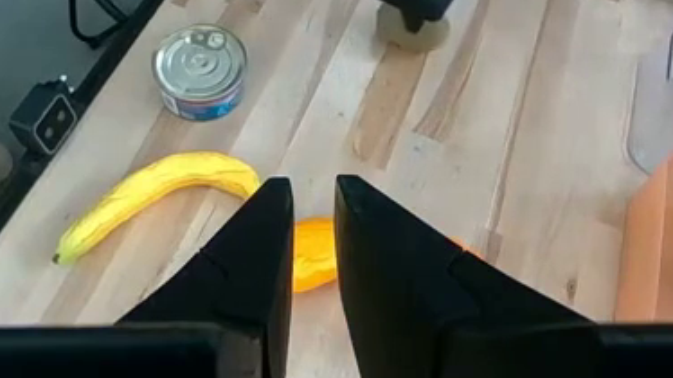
Question: Planning a pinch grasp on the can at (202, 56): how wide is it?
Answer: 8.2 cm or so.

Question: What's the z-distance of the yellow banana at (193, 168) from the camera?
Answer: 48.4 cm or so.

